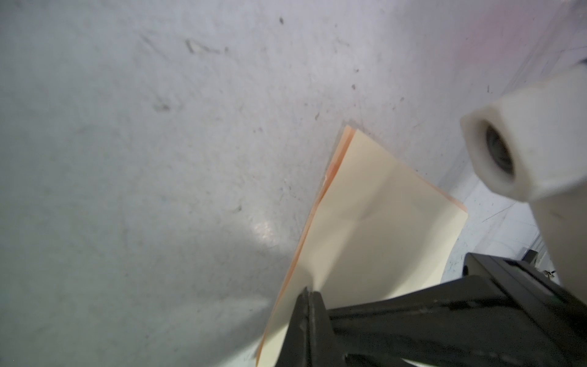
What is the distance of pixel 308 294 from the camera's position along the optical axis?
9.0 cm

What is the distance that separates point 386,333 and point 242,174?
7.8 centimetres

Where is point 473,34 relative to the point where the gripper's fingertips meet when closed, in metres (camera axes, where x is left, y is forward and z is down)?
(-0.082, 0.001, -0.116)

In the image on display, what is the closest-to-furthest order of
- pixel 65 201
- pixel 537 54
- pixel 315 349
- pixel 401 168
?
pixel 65 201 < pixel 315 349 < pixel 401 168 < pixel 537 54

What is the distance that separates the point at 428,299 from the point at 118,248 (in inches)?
4.29

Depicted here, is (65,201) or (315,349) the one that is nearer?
(65,201)

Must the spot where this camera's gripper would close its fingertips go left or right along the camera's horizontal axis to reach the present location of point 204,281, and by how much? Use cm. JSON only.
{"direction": "left", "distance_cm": 2.9}

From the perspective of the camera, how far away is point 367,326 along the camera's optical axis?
0.273ft

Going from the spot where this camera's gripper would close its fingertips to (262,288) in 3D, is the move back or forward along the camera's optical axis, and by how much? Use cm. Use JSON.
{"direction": "back", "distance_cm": 2.0}

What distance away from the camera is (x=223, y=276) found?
6.6cm

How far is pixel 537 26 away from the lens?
0.410 ft

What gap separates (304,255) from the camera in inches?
3.14

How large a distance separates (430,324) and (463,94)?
0.10 metres

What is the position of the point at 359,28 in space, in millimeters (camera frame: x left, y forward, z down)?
(-20, 67, -47)

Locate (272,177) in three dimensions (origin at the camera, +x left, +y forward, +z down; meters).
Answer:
(0.008, 0.065, -0.002)

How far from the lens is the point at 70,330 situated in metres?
0.05

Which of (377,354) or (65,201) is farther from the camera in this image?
(377,354)

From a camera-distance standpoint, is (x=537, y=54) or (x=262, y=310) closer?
(x=262, y=310)

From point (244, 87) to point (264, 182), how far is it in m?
0.03

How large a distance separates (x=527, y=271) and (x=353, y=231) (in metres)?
0.08

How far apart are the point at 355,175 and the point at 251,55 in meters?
0.05

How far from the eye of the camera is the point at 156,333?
0.201ft

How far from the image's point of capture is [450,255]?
16.3 centimetres

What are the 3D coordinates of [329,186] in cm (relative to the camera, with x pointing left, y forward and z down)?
(-1.2, 7.7, 0.1)

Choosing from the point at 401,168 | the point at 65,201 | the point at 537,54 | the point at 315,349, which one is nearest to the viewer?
the point at 65,201

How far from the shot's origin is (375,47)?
72 mm

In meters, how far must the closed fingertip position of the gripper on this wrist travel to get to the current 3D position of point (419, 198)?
0.08
